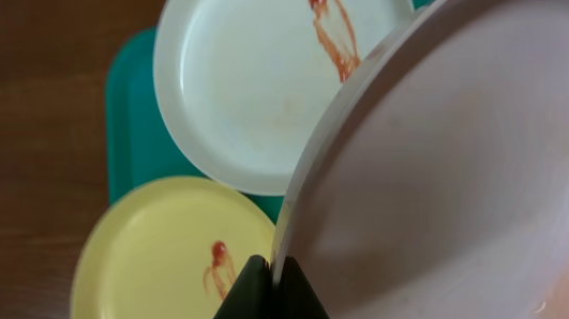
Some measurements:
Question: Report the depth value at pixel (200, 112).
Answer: 27.0 centimeters.

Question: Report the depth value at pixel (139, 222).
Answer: 28.3 centimeters.

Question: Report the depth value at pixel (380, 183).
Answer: 9.2 centimeters.

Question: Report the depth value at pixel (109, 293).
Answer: 29.1 centimeters.

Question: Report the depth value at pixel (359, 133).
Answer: 8.5 centimeters.

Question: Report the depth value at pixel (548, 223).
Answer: 10.9 centimeters.

